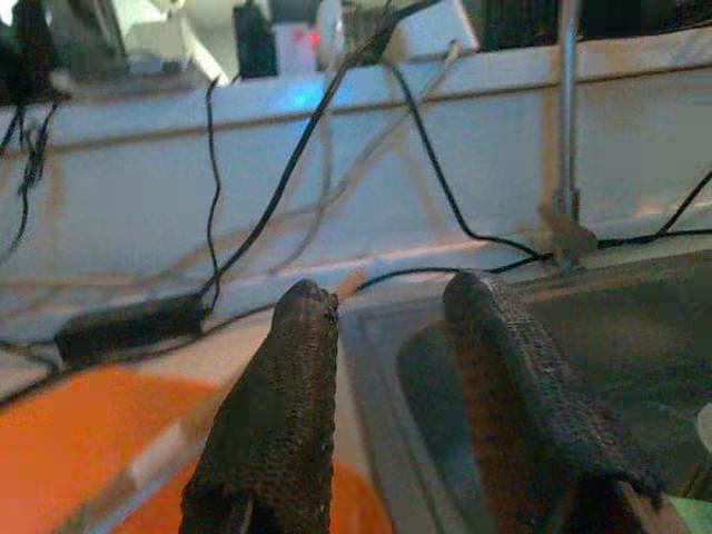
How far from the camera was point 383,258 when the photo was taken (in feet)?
1.70

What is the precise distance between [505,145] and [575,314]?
7.72 inches

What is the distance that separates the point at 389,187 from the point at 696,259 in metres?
0.35

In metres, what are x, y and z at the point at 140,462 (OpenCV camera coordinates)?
(-0.083, 0.074, 0.172)

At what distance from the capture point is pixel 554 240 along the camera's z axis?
0.47 m

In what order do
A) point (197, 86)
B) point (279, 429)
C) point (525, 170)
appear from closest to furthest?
point (279, 429) < point (197, 86) < point (525, 170)

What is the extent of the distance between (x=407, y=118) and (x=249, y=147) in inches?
6.61

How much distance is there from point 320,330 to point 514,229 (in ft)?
1.60

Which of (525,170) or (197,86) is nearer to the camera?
(197,86)

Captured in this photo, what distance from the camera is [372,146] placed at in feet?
1.57

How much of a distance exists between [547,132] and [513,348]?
1.610 ft

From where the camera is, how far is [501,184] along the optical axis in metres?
0.51

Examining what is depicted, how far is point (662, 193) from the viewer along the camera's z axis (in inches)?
21.81

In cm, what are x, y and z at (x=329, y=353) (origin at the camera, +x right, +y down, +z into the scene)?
(-0.5, 1.5, 7.8)

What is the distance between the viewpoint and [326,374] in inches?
2.85

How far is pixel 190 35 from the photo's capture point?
477 mm

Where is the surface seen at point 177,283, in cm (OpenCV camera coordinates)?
(-19.2, 1.6, 47.7)

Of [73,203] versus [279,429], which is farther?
[73,203]

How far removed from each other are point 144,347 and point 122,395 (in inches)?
8.89

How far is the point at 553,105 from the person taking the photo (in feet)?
1.59

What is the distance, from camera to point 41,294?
18.33 inches

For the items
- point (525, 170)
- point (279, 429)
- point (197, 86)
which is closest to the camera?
point (279, 429)
